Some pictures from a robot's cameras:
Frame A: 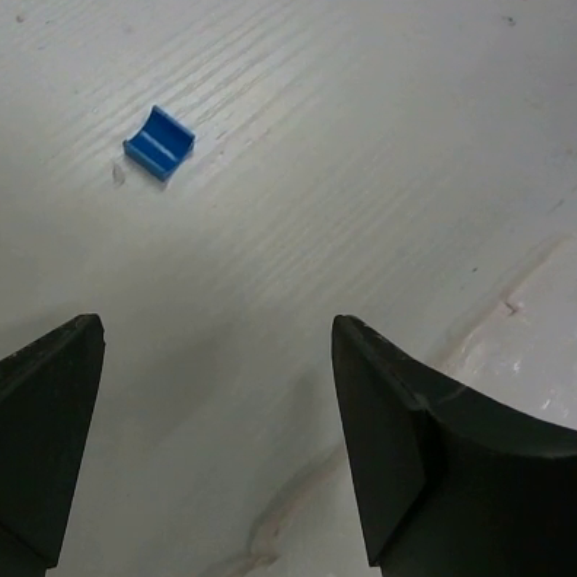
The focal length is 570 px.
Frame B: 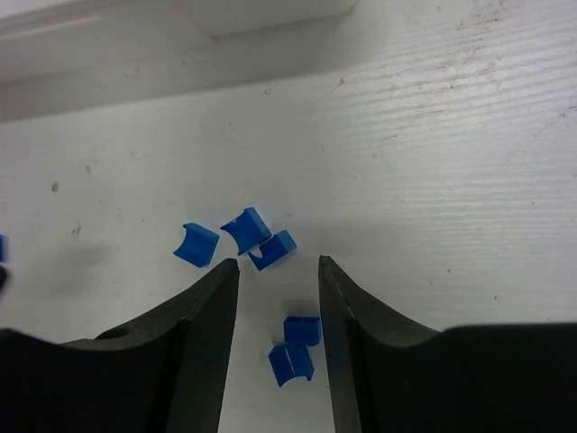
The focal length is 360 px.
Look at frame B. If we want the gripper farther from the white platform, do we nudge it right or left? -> left
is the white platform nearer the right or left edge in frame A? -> right
